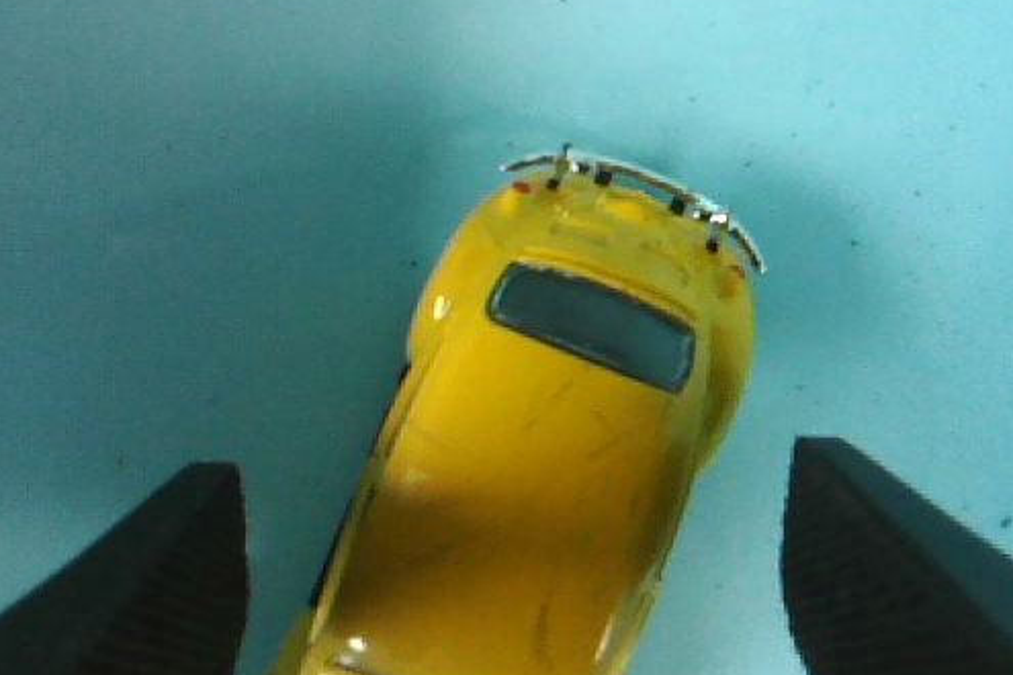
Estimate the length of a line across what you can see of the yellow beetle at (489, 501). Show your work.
Real size ≈ 3.8 cm
Opposite edges: (371, 454), (660, 569)
Size in pixels = sqrt((660 - 371)^2 + (569 - 454)^2) = 311 px
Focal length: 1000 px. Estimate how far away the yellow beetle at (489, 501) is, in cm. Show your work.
Depth = focal length * real size / size in pixels = 1000 * 3.8 / 311 = 12.2 cm
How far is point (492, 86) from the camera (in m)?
0.170
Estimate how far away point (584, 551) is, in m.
0.118
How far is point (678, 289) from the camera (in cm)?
13.1
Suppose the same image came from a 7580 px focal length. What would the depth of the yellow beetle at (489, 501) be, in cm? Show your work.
Depth = focal length * real size / size in pixels = 7580 * 3.8 / 311 = 92.6 cm
